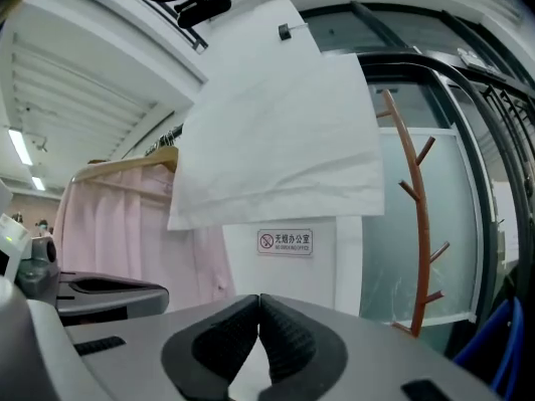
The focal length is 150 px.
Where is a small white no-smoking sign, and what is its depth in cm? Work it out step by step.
Pixel: (274, 242)
Endpoints: (257, 242), (312, 242)
Size in the image = 312 - 257 = 55 px
True size ~ 23.9 cm
Depth = focal length * true size / size in the image = 150 * 23.9 / 55 = 65.2 cm
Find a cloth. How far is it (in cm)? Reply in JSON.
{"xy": [131, 220], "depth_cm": 28.8}
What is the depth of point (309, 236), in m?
0.596
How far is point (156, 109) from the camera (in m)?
1.255
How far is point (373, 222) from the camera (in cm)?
74.5
